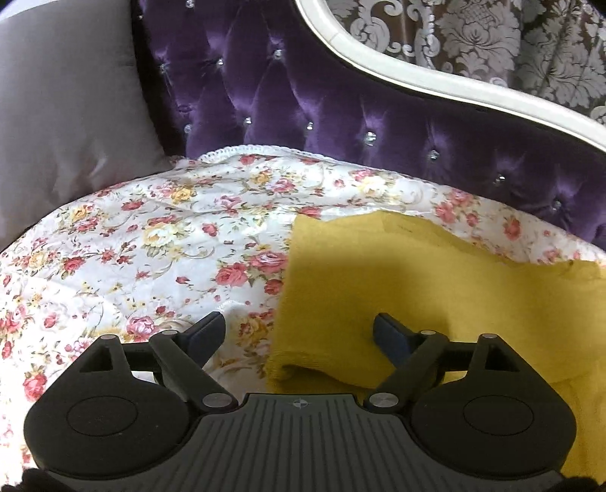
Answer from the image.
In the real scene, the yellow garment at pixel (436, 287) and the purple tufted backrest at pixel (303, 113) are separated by 0.315 metres, point to point.
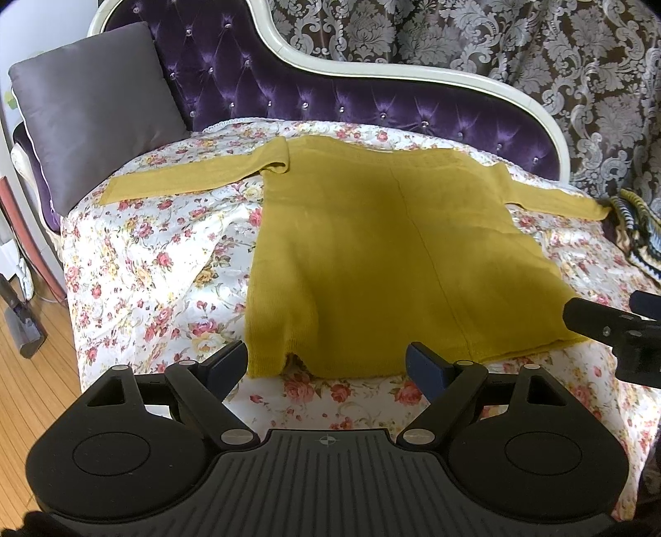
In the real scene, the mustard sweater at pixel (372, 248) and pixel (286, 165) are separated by 0.204 metres, point to point.
